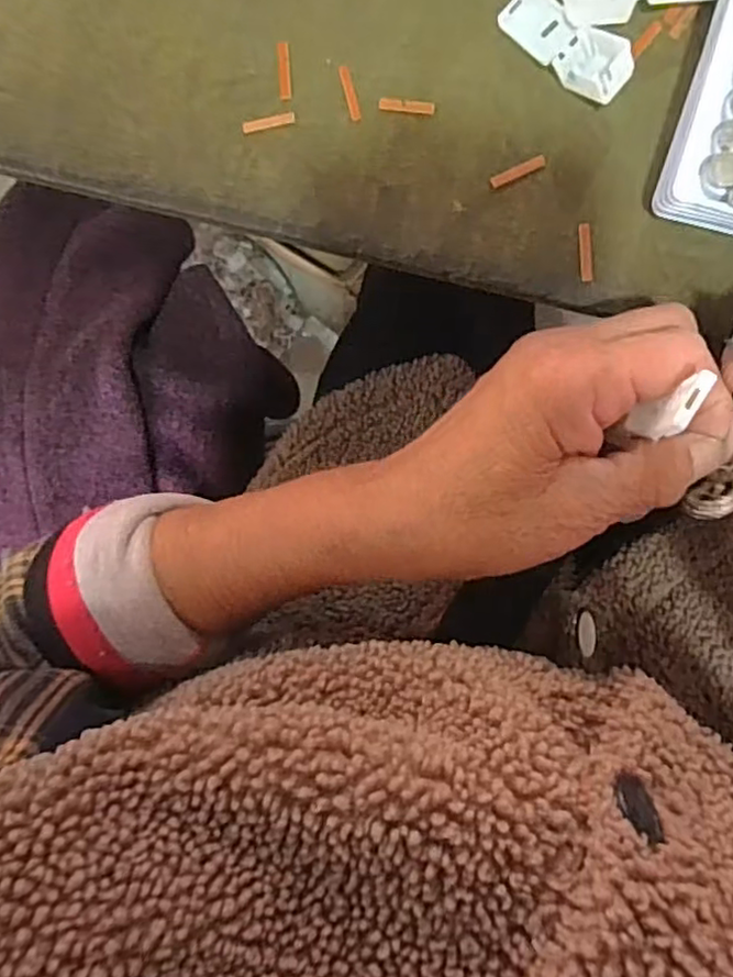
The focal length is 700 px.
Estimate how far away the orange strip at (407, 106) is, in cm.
28.2
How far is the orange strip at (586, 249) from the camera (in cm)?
27.8
